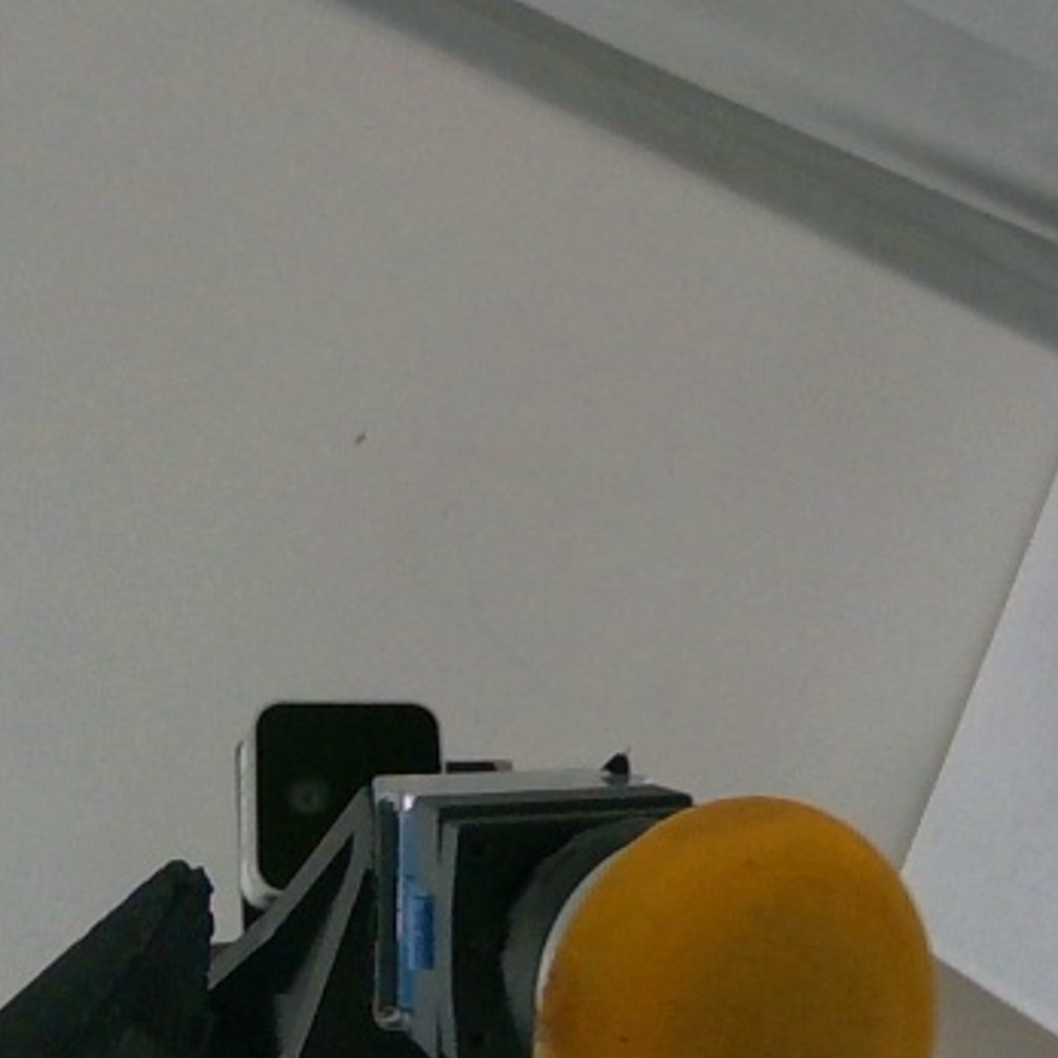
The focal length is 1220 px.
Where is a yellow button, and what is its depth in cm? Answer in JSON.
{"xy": [733, 1022], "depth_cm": 9.8}
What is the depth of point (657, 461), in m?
0.786
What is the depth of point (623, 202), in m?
0.773
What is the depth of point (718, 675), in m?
0.795
